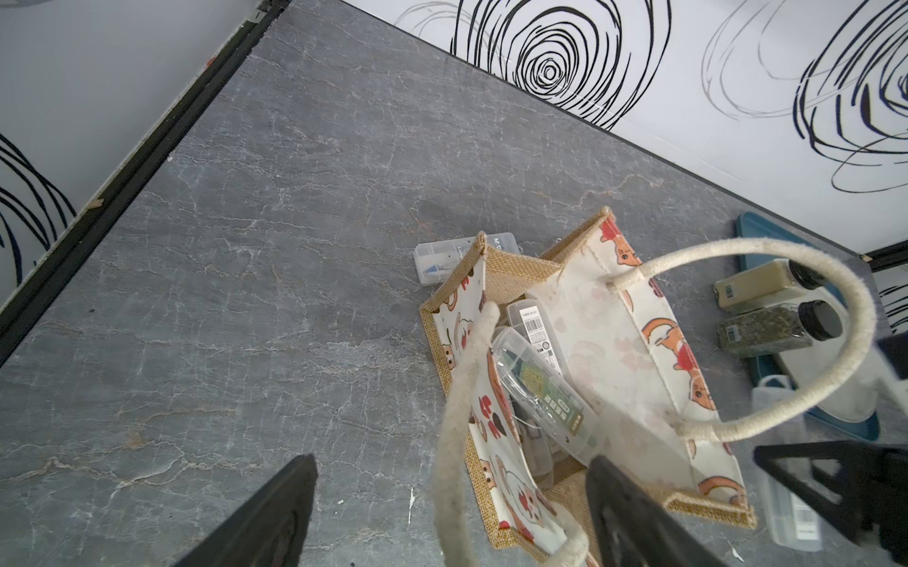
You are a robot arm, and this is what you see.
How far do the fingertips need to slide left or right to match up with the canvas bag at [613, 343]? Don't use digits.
fifteen centimetres right

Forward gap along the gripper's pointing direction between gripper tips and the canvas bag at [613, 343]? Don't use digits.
seventeen centimetres

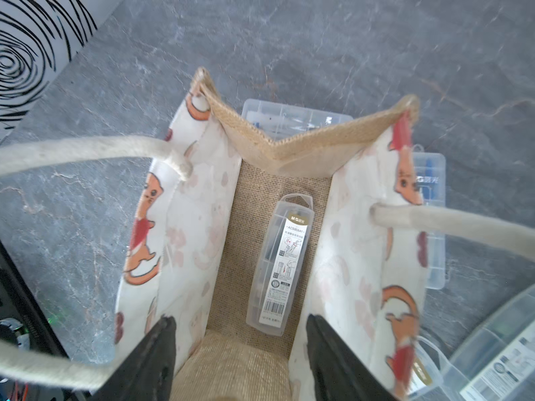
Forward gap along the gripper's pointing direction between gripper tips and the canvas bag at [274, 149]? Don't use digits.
seven centimetres

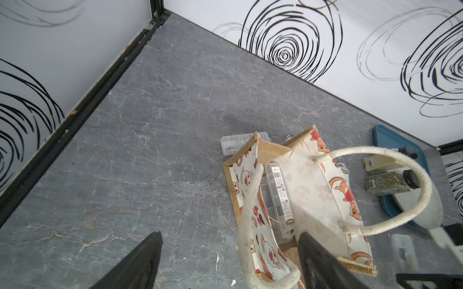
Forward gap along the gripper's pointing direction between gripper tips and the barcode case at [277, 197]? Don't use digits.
nineteen centimetres

